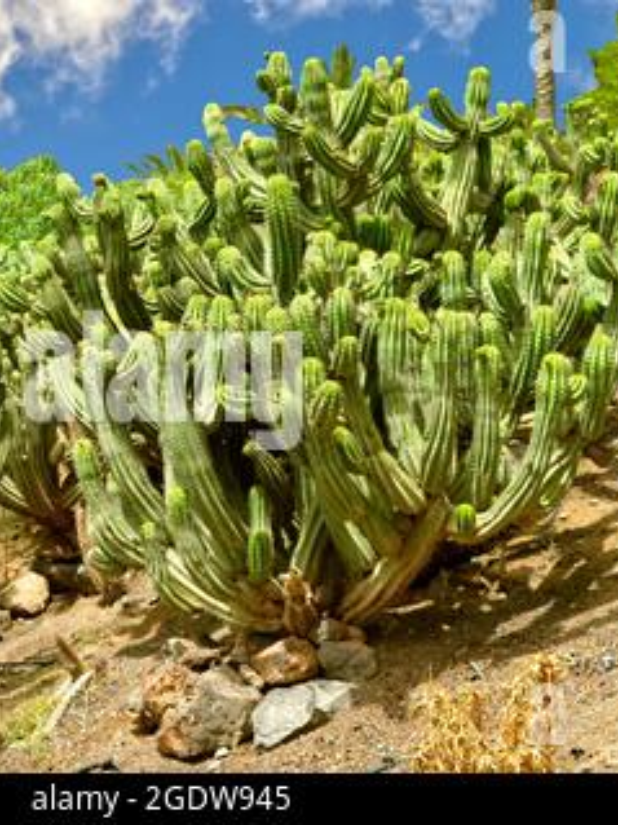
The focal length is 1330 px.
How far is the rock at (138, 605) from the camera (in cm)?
859.4
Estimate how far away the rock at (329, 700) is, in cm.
634.4
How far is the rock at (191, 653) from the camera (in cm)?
714.5
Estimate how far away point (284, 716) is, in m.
6.270
